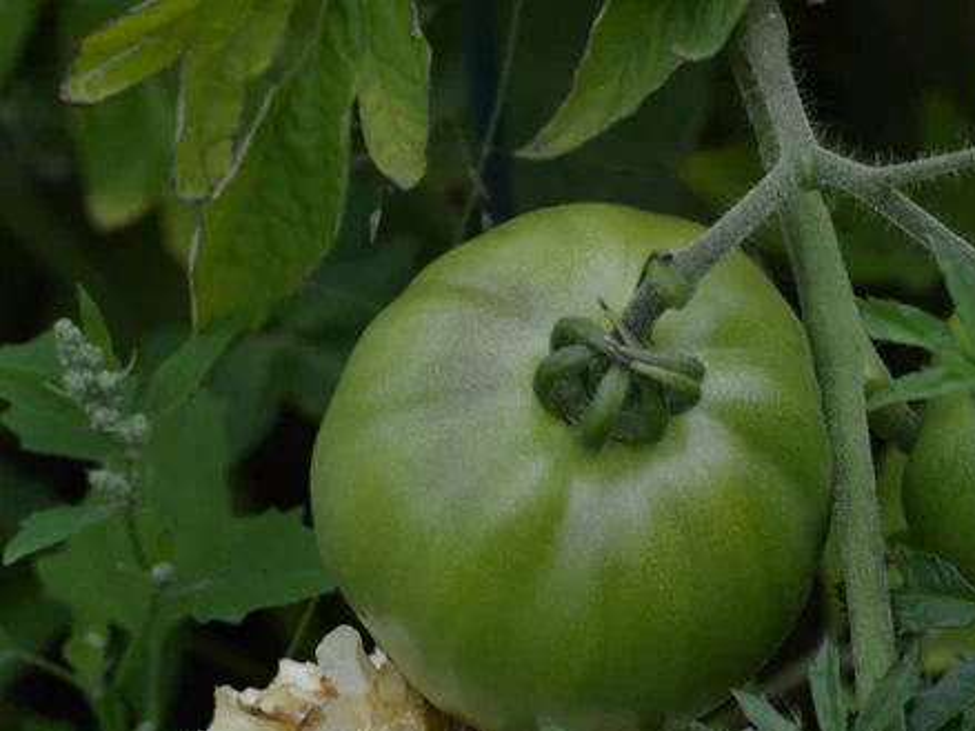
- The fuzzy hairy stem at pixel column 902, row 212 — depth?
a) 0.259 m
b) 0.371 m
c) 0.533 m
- c
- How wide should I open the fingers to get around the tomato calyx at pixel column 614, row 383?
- 0.028 m.
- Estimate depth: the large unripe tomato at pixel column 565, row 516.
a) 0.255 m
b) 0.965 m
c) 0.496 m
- c
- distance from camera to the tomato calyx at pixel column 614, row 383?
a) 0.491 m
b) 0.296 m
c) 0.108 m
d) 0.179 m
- a
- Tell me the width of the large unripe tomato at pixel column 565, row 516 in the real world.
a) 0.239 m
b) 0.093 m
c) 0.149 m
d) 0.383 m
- b
